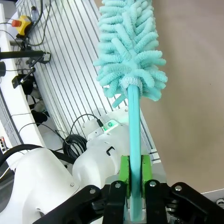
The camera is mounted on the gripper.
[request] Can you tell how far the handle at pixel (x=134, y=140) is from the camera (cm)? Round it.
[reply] The handle at pixel (x=134, y=140) sits about 13 centimetres away.
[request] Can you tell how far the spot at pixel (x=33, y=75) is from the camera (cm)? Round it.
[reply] The spot at pixel (x=33, y=75) sits about 77 centimetres away.
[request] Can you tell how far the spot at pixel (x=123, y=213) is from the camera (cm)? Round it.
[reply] The spot at pixel (x=123, y=213) sits about 8 centimetres away.
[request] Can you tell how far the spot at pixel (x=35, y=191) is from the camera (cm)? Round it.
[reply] The spot at pixel (x=35, y=191) sits about 28 centimetres away.
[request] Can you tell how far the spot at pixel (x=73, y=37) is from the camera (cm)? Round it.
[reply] The spot at pixel (x=73, y=37) sits about 61 centimetres away.
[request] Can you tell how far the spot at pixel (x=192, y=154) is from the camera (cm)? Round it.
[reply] The spot at pixel (x=192, y=154) sits about 38 centimetres away.
